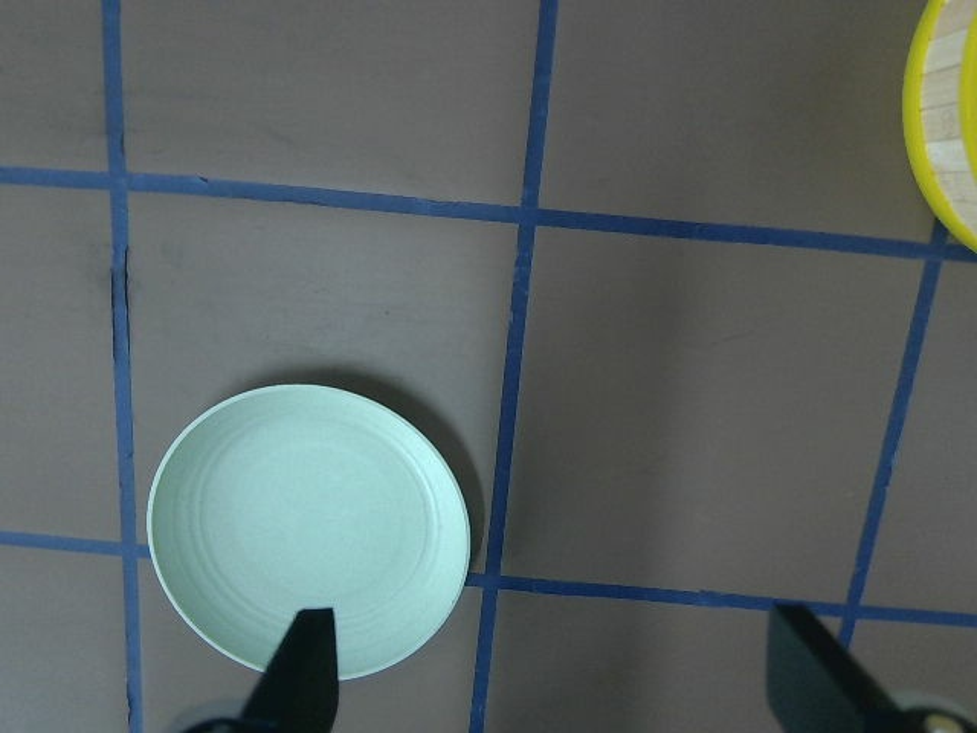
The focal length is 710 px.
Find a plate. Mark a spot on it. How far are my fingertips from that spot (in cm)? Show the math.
Where the fingertips would meet: at (547, 622), depth ≈ 16.0 cm
Plate: at (299, 495), depth ≈ 45.3 cm
Ahead = object depth − fingertip depth = 45.3 − 16.0 = 29.3 cm
Right of the fingertips ≈ -13.7 cm
Down from the fingertips ≈ 2.5 cm
Total distance = √(ahead² + right² + down²) = √(29.3² + (-13.7)² + 2.5²) = 32.4 cm
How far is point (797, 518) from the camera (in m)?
0.457
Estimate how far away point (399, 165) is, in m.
0.408
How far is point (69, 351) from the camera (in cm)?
43.6
